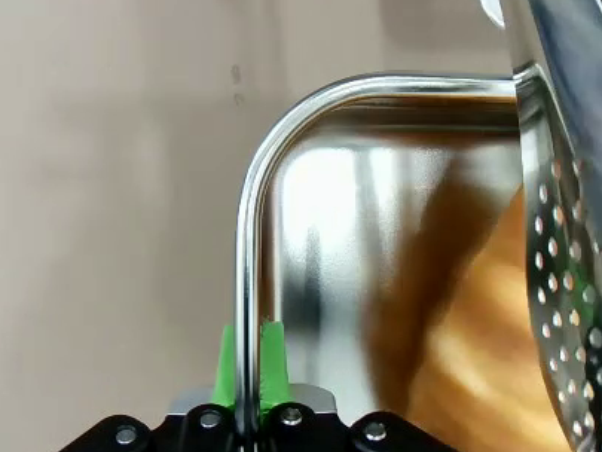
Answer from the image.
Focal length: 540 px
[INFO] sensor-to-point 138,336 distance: 30.3 cm
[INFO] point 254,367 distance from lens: 12.6 cm
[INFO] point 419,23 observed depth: 29.7 cm
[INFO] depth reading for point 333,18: 29.2 cm
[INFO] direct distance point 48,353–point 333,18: 26.1 cm
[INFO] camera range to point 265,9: 28.8 cm
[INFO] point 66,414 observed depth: 30.4 cm
